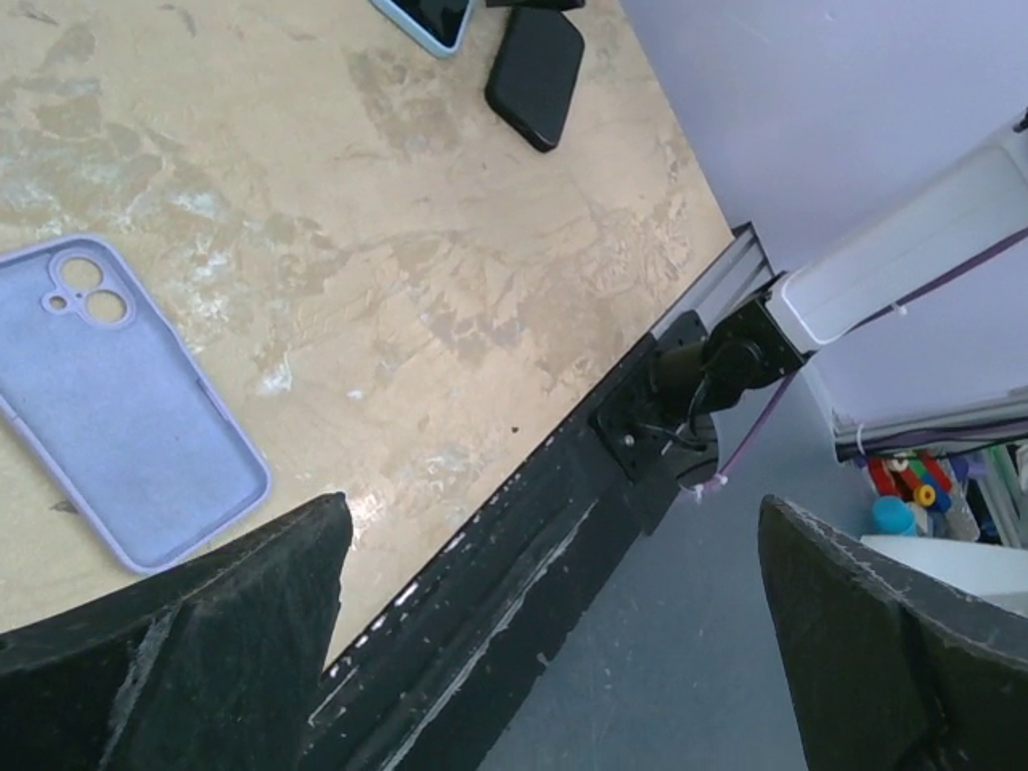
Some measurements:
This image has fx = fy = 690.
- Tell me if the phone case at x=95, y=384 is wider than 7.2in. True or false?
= false
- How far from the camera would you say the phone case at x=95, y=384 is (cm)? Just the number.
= 31.2
